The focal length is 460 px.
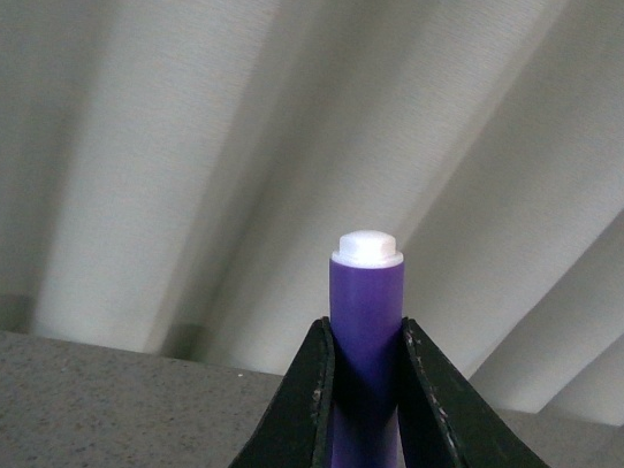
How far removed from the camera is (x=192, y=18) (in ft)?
0.731

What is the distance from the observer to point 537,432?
49.1 centimetres

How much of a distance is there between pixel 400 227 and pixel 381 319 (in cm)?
24.1

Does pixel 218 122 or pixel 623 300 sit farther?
pixel 623 300

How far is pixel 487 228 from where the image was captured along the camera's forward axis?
0.376 meters

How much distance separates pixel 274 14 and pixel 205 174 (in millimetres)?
94

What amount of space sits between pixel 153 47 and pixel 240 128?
59 millimetres

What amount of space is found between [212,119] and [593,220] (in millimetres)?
294

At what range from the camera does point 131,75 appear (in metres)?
0.242

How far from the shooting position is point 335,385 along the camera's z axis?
0.076 meters

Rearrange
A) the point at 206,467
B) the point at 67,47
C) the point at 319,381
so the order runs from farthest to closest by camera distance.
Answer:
the point at 206,467, the point at 67,47, the point at 319,381

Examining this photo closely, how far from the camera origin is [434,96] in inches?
10.79

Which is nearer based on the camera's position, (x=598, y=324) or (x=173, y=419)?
(x=173, y=419)

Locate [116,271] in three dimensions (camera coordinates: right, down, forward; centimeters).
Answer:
(-12.6, 2.5, 29.8)

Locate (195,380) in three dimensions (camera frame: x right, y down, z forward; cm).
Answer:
(-8.8, 11.0, 34.3)

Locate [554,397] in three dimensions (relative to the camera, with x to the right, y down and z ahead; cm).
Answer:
(28.1, 18.9, 52.1)

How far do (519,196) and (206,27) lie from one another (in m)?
0.264

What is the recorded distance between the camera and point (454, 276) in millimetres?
398

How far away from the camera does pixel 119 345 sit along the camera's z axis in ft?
1.094

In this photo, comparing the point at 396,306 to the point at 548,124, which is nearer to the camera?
the point at 396,306

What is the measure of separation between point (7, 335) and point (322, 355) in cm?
30.3

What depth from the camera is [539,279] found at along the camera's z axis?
378 mm

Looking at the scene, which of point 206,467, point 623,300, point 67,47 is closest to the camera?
point 67,47
